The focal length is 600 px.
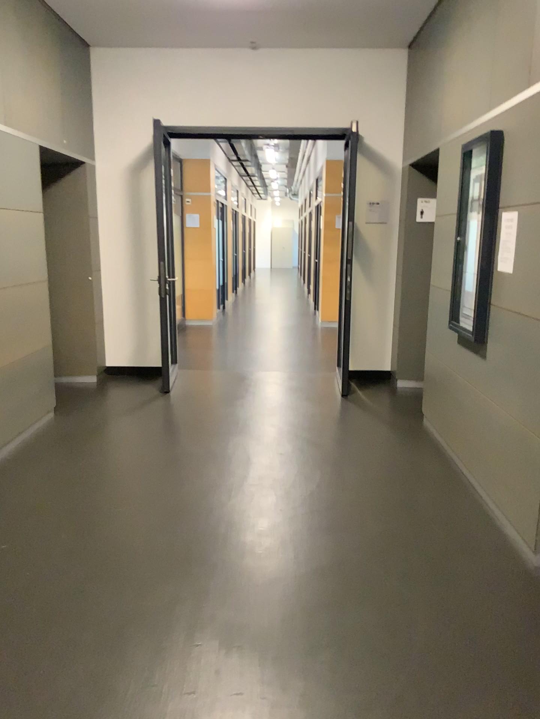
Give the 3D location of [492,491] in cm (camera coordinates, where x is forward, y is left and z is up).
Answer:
(315, -116, -71)

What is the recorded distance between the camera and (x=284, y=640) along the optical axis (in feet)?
7.10

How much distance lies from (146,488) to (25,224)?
2.06 meters

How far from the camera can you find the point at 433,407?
4.47m

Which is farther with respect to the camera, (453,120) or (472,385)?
(453,120)

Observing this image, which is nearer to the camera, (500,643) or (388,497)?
(500,643)

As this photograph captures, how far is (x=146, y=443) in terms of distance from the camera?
4.15 meters

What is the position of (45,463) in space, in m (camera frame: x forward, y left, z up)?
(3.79, 1.43, -0.67)

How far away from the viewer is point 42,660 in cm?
206

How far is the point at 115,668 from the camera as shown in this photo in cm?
202

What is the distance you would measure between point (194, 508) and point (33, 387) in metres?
1.83

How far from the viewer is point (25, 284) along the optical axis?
4.19 metres

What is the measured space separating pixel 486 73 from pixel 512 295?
128 cm

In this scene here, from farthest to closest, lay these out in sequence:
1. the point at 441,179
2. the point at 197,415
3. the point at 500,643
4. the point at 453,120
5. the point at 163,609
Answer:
the point at 197,415
the point at 441,179
the point at 453,120
the point at 163,609
the point at 500,643

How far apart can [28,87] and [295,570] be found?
366 cm

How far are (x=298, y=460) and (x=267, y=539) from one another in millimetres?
1059

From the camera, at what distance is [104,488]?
11.2 ft

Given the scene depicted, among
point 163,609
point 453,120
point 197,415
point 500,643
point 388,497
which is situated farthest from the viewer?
point 197,415

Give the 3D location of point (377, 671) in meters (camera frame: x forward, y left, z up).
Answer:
(2.02, -0.36, -1.06)

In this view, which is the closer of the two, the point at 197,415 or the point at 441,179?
the point at 441,179

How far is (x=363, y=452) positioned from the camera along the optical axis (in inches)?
160

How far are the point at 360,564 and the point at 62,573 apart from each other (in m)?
1.30

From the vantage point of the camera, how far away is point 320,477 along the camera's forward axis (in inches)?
143
